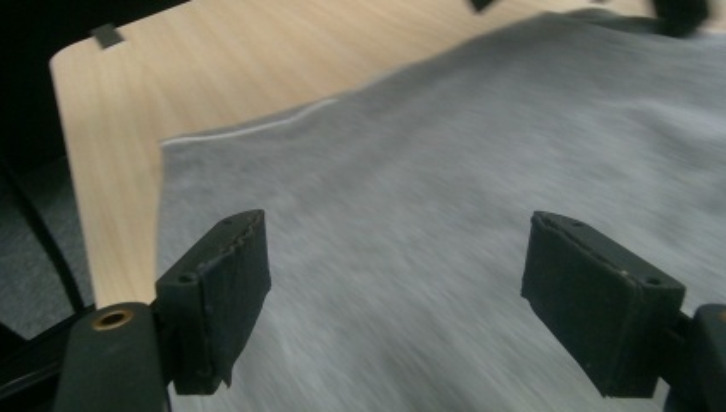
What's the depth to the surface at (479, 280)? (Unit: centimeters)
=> 16.5
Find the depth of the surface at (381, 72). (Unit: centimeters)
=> 26.8
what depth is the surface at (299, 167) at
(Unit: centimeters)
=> 21.8
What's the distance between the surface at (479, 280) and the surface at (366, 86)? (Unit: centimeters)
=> 15.7
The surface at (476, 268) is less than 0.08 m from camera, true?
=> Nope.
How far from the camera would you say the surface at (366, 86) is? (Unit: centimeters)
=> 25.9
